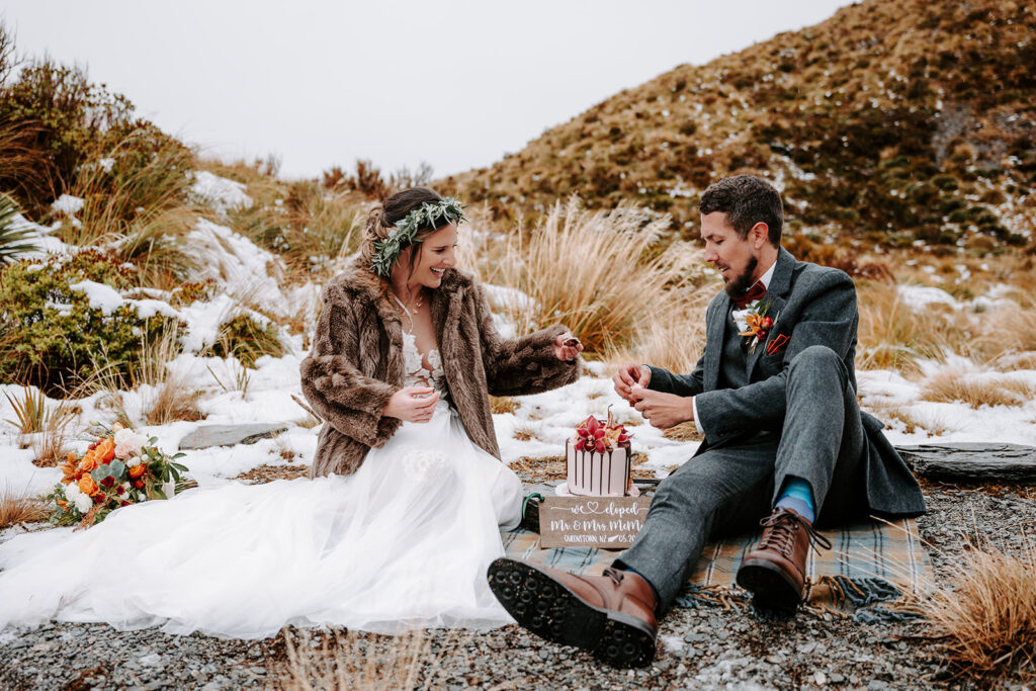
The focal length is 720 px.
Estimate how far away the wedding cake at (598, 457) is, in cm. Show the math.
Edge pixels: (609, 406), (609, 496)
Real size: about 34.5 cm
Size in the image = 496 - 406 = 90 px
Distance = focal length * real size / size in the image = 720 * 34.5 / 90 = 276.0 cm
